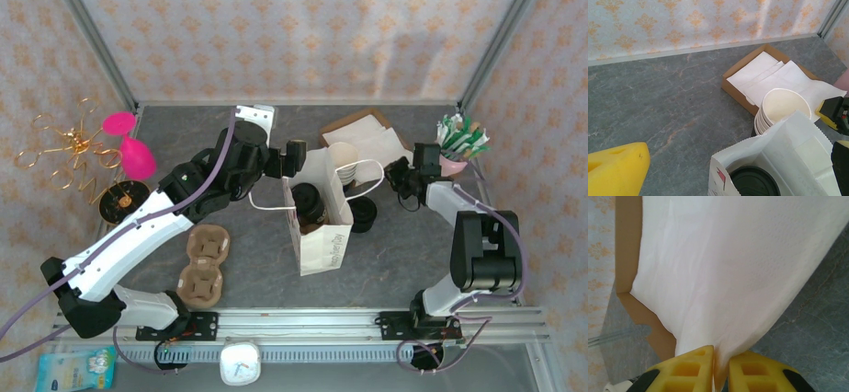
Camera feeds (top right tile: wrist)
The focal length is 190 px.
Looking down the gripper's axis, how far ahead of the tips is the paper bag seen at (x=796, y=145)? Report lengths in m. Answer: Approximately 0.113 meters.
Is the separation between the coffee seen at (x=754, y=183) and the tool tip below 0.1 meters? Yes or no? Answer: No.
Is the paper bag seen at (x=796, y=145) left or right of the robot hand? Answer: Right.
